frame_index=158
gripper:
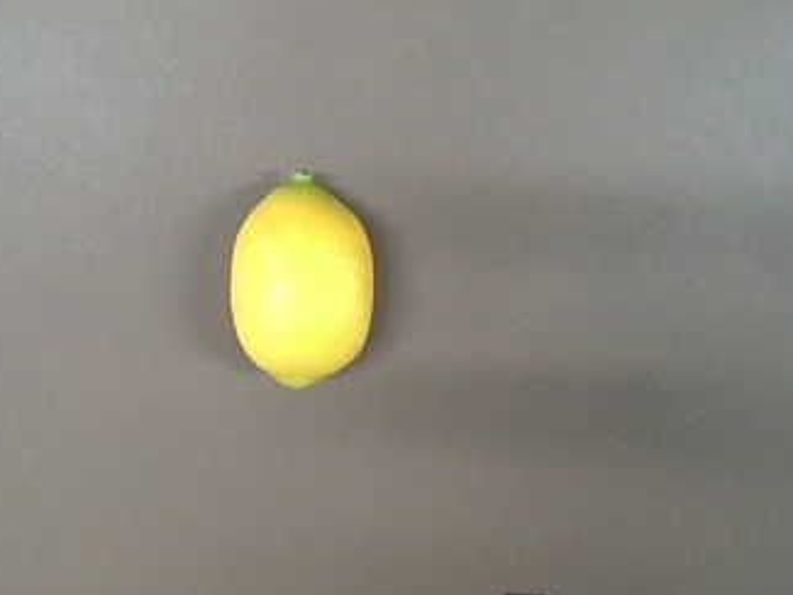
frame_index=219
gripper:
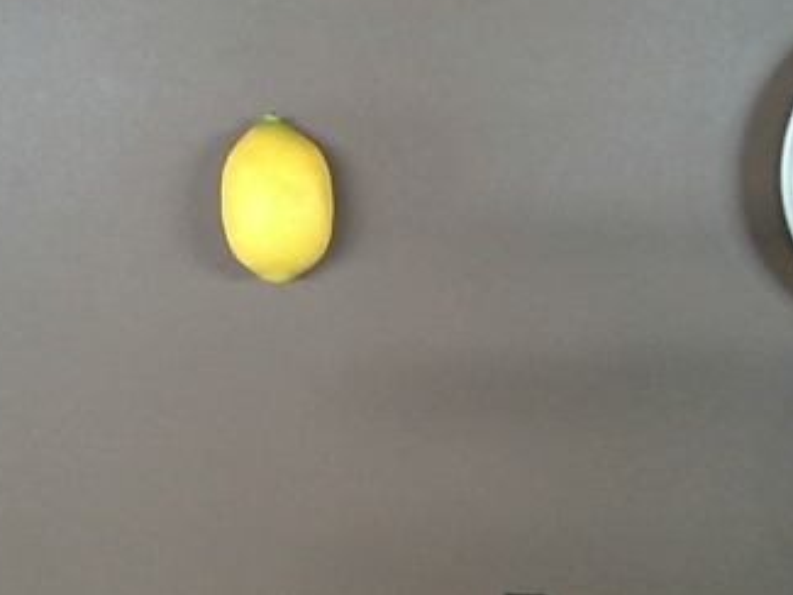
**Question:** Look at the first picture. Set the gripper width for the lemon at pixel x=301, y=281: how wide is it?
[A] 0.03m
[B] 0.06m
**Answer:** [B] 0.06m

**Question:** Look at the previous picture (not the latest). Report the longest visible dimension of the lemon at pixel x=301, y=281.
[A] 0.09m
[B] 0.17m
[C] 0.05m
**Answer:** [A] 0.09m

